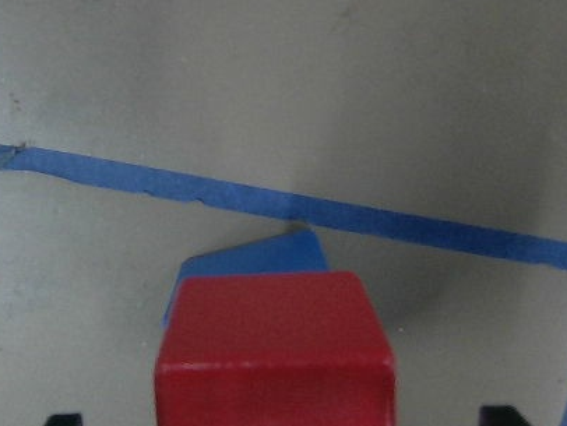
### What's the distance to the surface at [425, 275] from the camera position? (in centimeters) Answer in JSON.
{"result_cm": 23.2}

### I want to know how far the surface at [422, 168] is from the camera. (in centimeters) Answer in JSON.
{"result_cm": 22.2}

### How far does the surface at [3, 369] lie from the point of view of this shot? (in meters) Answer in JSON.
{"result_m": 0.234}

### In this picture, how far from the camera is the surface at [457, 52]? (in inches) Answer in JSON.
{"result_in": 8.4}

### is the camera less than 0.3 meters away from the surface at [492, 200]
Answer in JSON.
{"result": true}

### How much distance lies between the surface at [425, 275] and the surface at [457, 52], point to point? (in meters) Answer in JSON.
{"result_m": 0.076}

